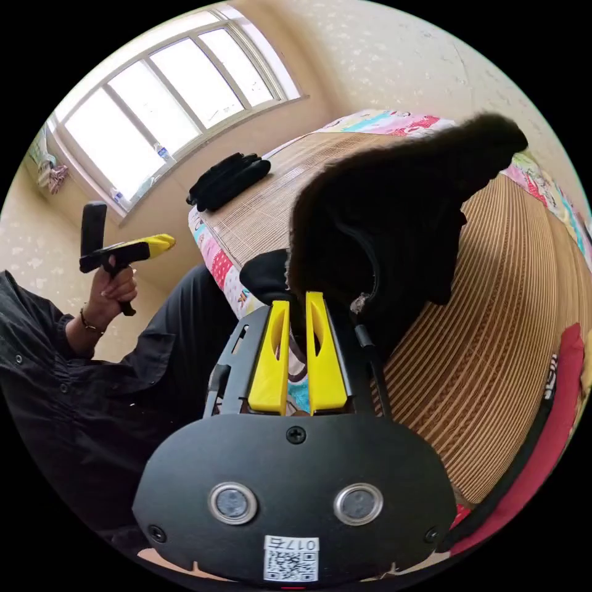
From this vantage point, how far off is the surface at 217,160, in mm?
Approximately 925 mm.
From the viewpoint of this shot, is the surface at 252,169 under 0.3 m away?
No.
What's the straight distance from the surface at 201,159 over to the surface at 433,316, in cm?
That's roughly 150.8 cm.
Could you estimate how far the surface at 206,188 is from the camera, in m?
About 0.515 m.
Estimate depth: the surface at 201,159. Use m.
About 0.864 m.
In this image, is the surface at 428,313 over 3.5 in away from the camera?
Yes.
